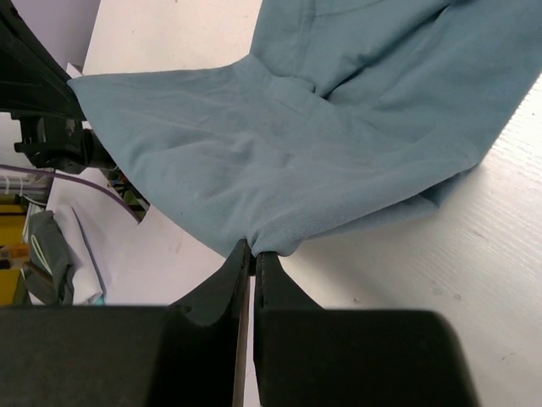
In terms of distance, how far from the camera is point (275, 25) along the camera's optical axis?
13.50 inches

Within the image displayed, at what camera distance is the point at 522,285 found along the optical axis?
235mm

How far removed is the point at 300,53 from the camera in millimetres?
336

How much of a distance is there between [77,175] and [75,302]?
259 millimetres

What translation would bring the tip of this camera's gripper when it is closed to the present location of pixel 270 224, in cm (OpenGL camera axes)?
(0.6, 0.9, -0.1)

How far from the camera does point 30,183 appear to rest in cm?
76.8

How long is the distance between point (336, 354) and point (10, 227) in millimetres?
3376

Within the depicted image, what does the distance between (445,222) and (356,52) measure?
166 millimetres

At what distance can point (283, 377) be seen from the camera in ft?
0.10

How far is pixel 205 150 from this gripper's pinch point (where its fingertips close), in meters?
0.10

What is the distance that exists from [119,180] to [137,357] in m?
0.60

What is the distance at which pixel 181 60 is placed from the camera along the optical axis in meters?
0.48

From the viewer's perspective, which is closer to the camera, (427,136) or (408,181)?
(408,181)

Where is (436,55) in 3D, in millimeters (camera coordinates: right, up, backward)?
(135, 125, -268)

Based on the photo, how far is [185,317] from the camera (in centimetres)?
3.9

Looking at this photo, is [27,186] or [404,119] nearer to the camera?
[404,119]

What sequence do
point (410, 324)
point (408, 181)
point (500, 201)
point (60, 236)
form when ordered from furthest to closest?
point (60, 236) → point (500, 201) → point (408, 181) → point (410, 324)

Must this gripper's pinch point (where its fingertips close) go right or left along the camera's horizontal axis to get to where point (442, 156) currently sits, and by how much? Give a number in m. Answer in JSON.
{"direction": "right", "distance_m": 0.137}

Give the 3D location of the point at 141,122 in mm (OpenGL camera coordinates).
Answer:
(-94, 62, -240)

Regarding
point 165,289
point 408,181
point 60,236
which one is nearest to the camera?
point 408,181

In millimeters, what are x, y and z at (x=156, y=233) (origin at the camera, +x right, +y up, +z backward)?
(-179, -39, -514)

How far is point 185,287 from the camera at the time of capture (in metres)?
0.47

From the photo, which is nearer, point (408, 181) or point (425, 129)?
point (408, 181)

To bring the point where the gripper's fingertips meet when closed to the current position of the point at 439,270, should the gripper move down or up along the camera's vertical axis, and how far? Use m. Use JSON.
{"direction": "down", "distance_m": 0.034}

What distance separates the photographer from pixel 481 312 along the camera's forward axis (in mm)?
251

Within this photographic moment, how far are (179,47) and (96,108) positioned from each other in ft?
0.91

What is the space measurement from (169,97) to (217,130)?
5.6 centimetres
